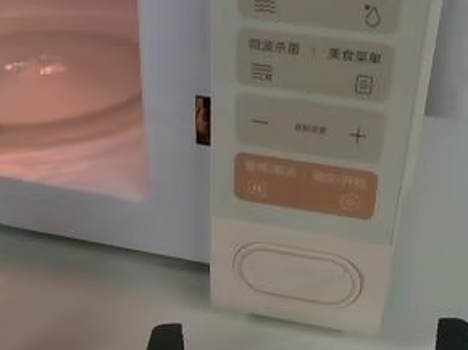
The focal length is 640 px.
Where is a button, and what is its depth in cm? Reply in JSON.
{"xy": [299, 276], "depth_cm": 28.1}
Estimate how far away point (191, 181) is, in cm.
29.7
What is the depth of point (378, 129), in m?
0.242
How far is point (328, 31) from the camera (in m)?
0.229
